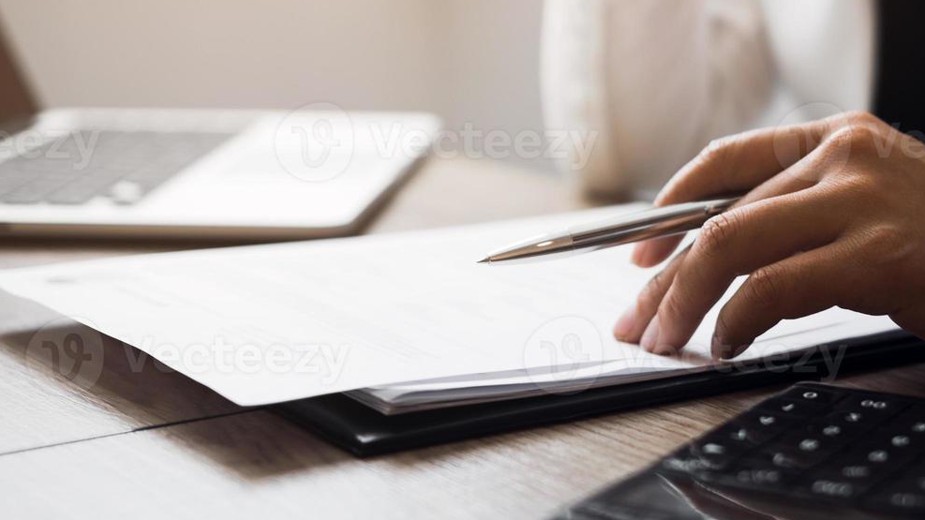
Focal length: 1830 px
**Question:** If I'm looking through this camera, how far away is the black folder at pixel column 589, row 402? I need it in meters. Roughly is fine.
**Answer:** I'd estimate 0.54 meters.

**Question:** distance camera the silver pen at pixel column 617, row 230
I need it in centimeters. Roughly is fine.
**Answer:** That's 60 centimeters.

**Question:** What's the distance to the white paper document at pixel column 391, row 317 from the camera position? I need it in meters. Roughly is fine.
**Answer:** Depth: 0.60 meters.

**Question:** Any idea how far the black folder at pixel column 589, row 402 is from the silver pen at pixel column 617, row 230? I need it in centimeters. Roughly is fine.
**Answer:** Roughly 8 centimeters.

